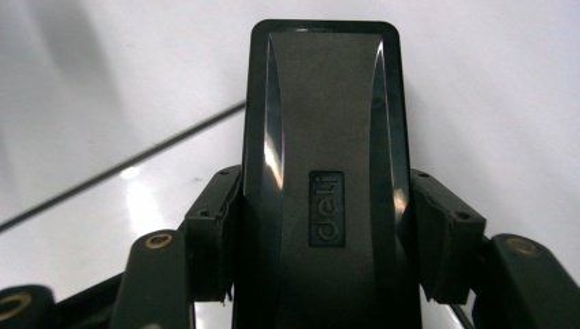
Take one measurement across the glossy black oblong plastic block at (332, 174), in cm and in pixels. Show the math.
Real span ≈ 4.4 cm
Opposite edges: (242, 174), (408, 174)
Span in the image = 408 - 242 = 166 px
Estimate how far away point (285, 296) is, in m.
0.071
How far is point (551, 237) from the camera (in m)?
0.114
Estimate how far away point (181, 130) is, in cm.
12.5
